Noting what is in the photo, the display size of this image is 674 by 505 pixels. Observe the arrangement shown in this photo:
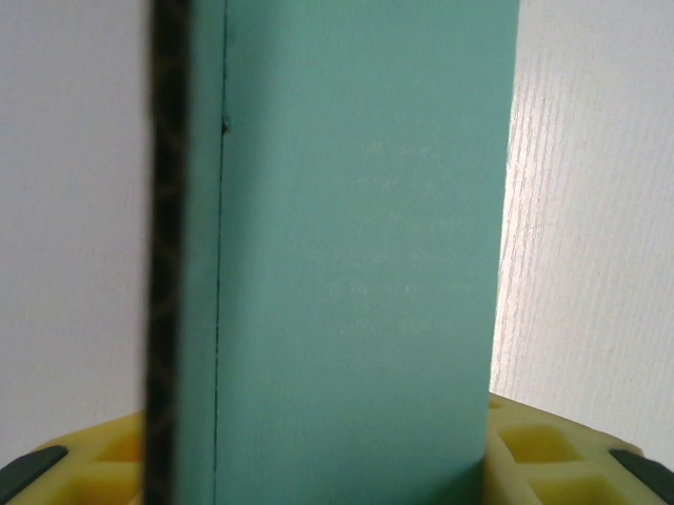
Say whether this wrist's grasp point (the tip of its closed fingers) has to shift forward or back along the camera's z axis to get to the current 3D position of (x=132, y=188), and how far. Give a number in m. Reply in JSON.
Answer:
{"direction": "forward", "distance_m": 0.056}

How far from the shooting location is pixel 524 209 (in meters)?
0.165

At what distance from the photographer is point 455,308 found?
6.2 cm

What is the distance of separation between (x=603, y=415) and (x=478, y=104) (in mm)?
175

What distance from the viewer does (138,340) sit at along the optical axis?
153 millimetres

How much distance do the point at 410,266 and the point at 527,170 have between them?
0.127 metres

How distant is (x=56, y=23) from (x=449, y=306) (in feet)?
0.536

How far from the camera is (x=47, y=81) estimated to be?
14.3cm

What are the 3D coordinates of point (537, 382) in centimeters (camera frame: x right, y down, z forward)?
(8.5, 5.4, 17.1)

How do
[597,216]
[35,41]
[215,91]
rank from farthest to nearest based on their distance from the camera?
[597,216], [35,41], [215,91]

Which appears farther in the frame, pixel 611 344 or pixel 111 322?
pixel 611 344

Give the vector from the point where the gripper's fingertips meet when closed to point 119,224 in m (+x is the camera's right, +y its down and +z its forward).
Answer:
(-0.079, -0.045, 0.056)

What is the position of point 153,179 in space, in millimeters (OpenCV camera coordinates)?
(-65, -27, 149)

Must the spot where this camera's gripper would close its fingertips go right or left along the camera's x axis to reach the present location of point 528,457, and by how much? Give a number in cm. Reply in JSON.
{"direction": "right", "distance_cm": 3.2}

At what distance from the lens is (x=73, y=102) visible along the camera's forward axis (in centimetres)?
14.4

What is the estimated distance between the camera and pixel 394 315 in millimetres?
61

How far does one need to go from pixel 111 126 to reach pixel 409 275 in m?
0.133

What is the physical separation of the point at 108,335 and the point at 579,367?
189mm

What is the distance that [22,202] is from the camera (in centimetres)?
14.5

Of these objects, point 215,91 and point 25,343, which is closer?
point 215,91

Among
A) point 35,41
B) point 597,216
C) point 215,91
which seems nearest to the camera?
point 215,91

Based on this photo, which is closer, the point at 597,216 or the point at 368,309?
the point at 368,309

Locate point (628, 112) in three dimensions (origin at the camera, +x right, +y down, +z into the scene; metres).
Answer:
(0.120, -0.057, 0.166)

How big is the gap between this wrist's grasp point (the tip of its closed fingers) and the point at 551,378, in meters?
0.121

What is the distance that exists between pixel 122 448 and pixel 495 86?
0.277 feet

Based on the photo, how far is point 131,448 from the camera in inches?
2.84

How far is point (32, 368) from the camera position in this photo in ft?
0.491
